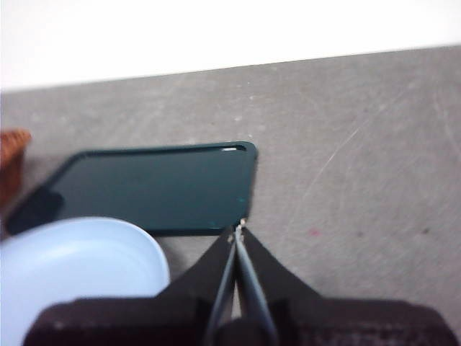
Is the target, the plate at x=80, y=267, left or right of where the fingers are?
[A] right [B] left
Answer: B
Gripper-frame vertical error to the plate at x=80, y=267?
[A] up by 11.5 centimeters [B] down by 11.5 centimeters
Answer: B
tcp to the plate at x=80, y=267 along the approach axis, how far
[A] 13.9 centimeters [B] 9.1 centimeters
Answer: A
